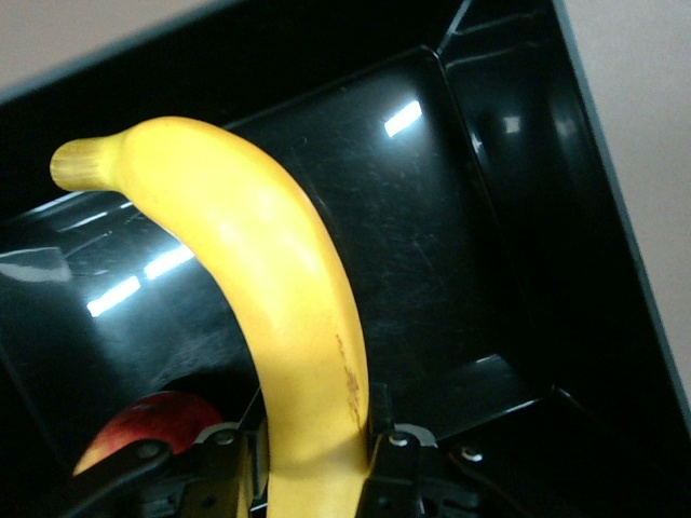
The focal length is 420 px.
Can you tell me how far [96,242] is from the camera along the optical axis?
0.236 m

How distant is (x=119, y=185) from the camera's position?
129mm

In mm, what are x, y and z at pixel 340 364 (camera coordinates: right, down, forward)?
(-2, 30, 124)

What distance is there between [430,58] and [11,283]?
270 millimetres

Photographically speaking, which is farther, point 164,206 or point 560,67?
point 560,67

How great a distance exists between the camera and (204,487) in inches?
3.57

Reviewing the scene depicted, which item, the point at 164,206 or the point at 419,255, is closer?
the point at 164,206

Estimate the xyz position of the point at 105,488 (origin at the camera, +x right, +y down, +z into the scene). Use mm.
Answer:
(-56, 52, 95)

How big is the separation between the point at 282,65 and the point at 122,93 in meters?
0.069

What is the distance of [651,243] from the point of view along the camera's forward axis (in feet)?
0.760

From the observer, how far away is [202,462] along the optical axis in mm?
107

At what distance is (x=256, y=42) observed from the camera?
16.2 cm

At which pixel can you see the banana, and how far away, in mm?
(271, 313), 118 mm

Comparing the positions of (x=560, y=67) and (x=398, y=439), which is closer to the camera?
(x=398, y=439)

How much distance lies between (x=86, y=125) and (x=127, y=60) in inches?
1.80

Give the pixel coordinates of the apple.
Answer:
(146, 426)

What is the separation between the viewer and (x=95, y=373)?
247mm

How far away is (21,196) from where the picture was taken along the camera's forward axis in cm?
21.2

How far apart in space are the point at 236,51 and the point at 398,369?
0.606 feet
